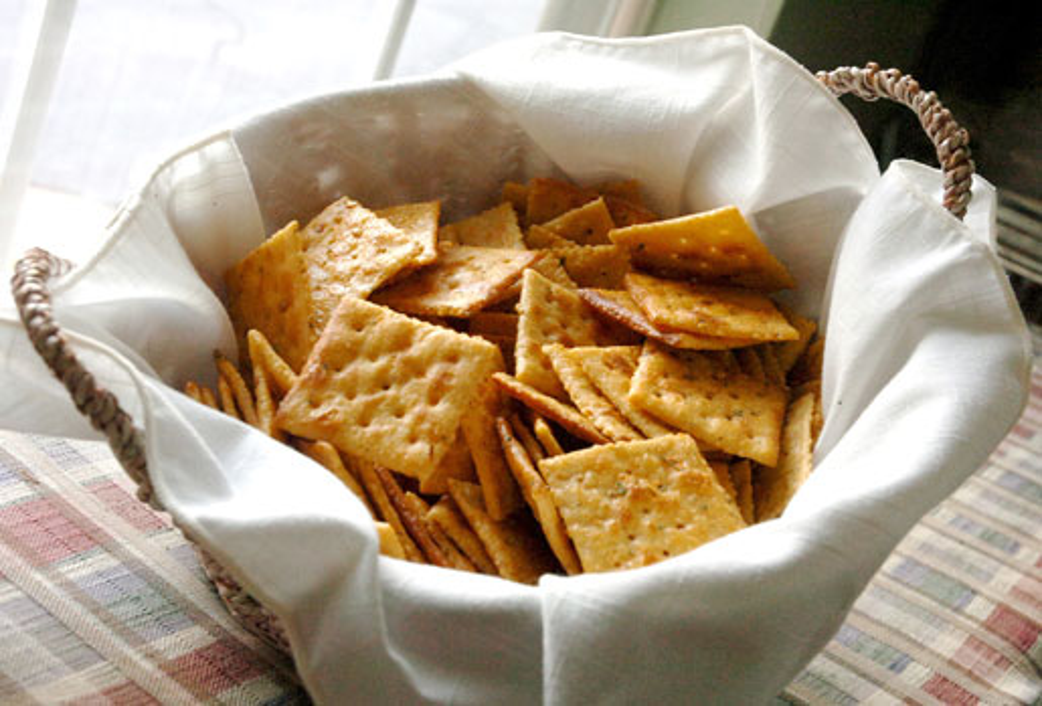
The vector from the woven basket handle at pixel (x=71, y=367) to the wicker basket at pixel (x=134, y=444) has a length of 2.7 centimetres.
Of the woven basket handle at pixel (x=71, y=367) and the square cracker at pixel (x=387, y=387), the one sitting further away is the square cracker.
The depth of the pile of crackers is 61.8 centimetres.
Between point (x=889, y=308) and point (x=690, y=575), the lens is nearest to point (x=690, y=575).
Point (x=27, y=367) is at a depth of 51.7 centimetres.
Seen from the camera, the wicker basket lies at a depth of 48.5 centimetres.
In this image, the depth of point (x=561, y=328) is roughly 64.9 centimetres.
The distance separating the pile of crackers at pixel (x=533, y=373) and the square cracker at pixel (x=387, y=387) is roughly 5.4 centimetres.
